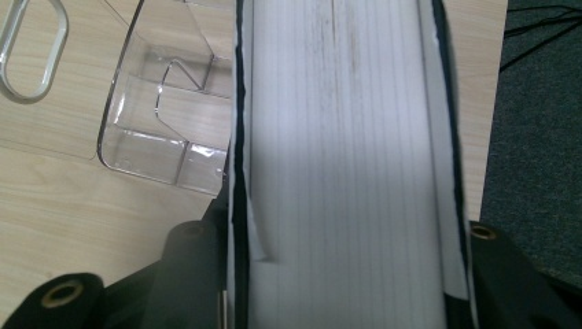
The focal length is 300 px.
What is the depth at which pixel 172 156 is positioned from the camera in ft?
0.996

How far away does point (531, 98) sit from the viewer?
983 millimetres

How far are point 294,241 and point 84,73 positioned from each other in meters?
0.360

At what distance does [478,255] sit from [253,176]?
5.3 centimetres

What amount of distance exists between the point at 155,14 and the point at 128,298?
268mm

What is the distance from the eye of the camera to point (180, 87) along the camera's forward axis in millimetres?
314

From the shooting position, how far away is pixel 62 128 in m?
0.315

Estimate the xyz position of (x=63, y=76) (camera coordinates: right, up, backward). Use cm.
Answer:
(-24.7, 9.6, -32.3)

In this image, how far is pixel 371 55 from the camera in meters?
0.070

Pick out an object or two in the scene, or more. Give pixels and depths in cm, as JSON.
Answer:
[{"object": "rack", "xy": [165, 117], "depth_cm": 31.0}]

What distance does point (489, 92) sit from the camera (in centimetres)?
30.0

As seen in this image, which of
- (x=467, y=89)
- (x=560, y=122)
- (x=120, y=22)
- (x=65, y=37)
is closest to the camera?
(x=65, y=37)

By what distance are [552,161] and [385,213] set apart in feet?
3.949

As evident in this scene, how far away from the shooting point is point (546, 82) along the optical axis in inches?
38.91

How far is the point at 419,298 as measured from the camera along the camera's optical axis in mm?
62

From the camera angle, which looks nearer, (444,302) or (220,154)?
(444,302)

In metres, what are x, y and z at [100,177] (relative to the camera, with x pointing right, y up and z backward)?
(-0.195, -0.014, -0.305)

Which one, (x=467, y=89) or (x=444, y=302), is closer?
(x=444, y=302)
